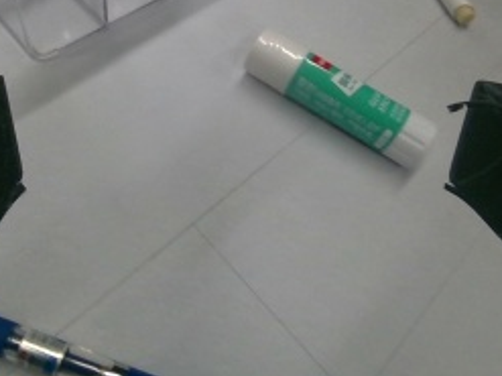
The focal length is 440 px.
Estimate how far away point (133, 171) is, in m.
0.20
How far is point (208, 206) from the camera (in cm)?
19.8
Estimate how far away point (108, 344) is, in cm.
16.4
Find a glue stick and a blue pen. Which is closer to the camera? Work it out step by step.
Glue stick: pixel (289, 68), depth ≈ 21.9 cm
Blue pen: pixel (29, 348), depth ≈ 15.4 cm
Depths: 15.4 < 21.9
Answer: blue pen
